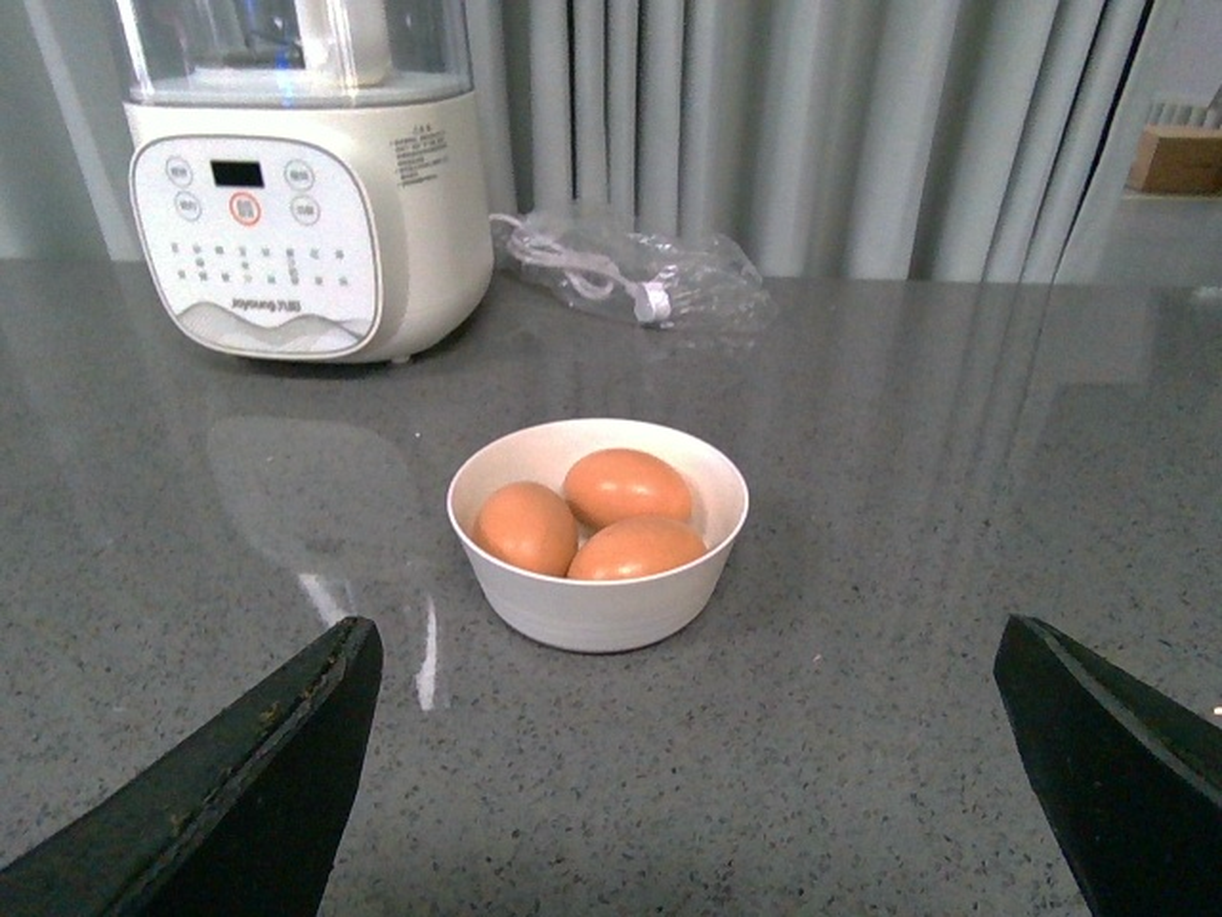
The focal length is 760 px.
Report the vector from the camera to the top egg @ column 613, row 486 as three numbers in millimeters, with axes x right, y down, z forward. (1, 8, 325)
